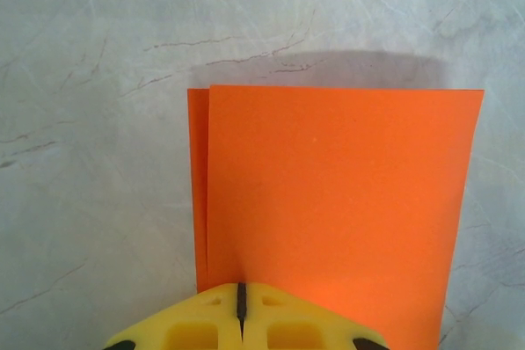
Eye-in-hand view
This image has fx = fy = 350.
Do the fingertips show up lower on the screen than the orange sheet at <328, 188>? Yes.
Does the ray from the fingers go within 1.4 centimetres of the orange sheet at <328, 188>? No.
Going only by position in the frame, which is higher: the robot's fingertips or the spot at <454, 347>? The robot's fingertips.
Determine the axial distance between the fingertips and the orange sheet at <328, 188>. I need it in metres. 0.016 metres forward.
